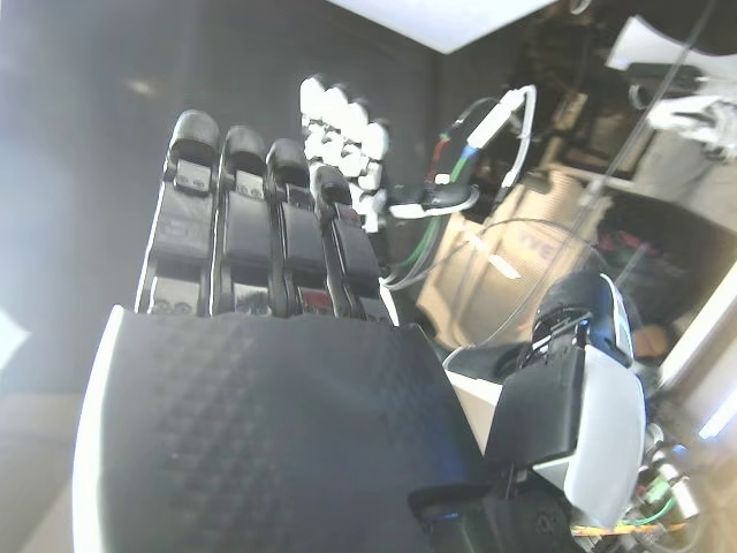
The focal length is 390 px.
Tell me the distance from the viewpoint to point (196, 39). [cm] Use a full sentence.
The camera sees point (196, 39) at a depth of 68.7 centimeters.
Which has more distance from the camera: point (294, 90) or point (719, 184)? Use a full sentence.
When point (719, 184) and point (294, 90) are compared by camera distance, the farther is point (719, 184).
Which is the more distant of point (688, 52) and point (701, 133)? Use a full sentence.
For point (688, 52) versus point (701, 133), the deeper object is point (701, 133).
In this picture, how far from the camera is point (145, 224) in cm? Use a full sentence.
Relative to the camera, point (145, 224) sits at a depth of 81.7 centimeters.
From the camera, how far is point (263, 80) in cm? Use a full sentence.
The camera sees point (263, 80) at a depth of 77.7 centimeters.
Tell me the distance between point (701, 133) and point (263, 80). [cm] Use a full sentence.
Point (701, 133) and point (263, 80) sit about 97.0 centimeters from each other.
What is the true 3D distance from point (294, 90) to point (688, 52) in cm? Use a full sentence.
The Euclidean distance from point (294, 90) to point (688, 52) measures 75.8 centimeters.
